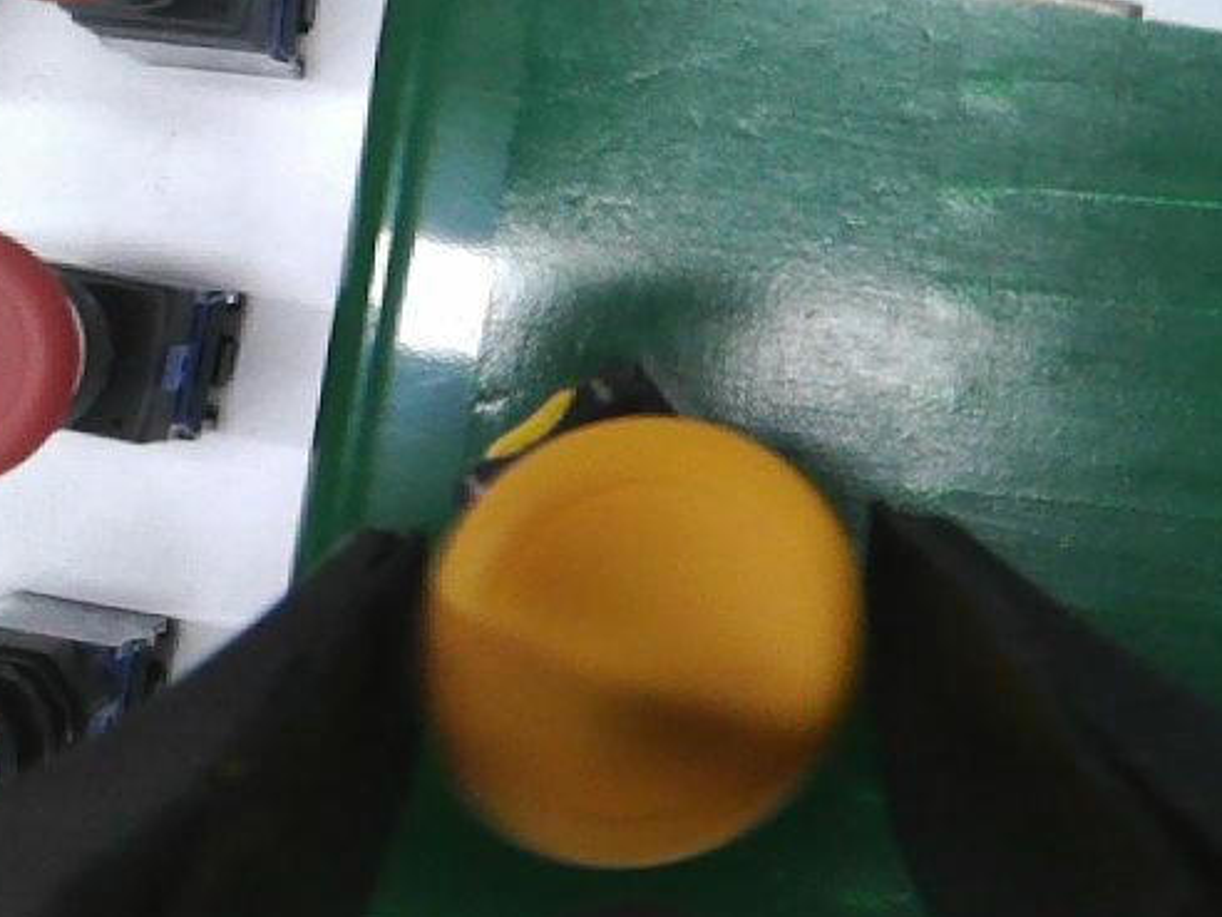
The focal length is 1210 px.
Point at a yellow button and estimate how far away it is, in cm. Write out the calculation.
Location: (647, 597)
Opposite edges: (643, 418), (643, 863)
Size in pixels = 863 - 418 = 445 px
Physical size ≈ 3.7 cm
Distance from the camera = focal length × physical size / size in pixels = 1210 × 3.7 / 445 = 10.1 cm
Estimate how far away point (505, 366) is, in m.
0.18
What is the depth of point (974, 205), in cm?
17.7
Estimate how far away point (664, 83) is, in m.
0.18
